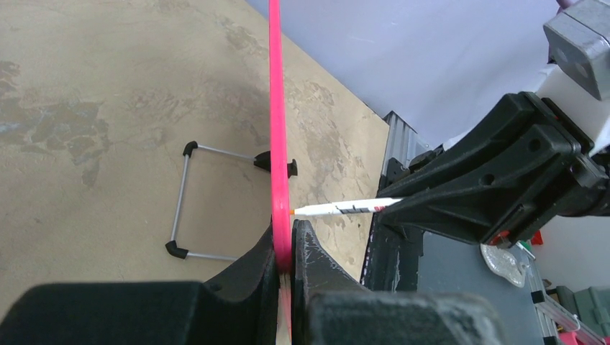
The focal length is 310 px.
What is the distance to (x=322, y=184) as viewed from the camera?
0.54 meters

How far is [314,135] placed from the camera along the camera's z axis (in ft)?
1.97

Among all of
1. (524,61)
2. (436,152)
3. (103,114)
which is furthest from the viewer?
(524,61)

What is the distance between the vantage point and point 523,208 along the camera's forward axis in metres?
0.20

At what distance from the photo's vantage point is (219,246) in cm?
37.3

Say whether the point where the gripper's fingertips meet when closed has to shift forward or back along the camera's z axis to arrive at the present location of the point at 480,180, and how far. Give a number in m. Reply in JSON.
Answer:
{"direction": "forward", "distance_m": 0.055}

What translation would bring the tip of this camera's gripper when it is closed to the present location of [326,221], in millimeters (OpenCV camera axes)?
(36, 49, 357)

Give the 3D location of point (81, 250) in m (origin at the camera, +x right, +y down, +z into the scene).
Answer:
(-0.216, 0.071, 0.289)

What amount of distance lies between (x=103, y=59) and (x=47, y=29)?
0.214 feet

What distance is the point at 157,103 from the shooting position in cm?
42.6

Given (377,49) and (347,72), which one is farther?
(347,72)

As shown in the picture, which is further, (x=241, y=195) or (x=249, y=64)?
(x=249, y=64)

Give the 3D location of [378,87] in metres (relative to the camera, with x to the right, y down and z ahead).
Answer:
(0.181, -0.234, 0.816)

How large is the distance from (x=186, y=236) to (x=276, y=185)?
281 mm

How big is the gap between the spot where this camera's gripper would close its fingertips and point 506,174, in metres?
0.14

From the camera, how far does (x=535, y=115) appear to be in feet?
0.64

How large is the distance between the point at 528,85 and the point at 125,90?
32.03 inches

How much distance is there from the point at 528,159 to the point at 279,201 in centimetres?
15.9

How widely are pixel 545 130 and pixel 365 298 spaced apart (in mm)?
200

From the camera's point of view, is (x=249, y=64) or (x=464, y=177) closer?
(x=464, y=177)

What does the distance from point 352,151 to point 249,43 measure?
308 mm

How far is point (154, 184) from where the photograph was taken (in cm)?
36.4

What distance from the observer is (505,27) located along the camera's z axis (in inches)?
25.44

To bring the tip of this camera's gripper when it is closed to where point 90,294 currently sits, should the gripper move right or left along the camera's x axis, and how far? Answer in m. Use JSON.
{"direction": "left", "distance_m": 0.017}

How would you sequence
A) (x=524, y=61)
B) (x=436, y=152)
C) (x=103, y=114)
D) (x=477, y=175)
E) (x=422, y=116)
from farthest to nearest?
1. (x=422, y=116)
2. (x=524, y=61)
3. (x=436, y=152)
4. (x=103, y=114)
5. (x=477, y=175)

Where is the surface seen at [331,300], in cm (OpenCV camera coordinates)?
(0.2, 1.4, 3.4)

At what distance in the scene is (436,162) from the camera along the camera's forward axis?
0.771ft
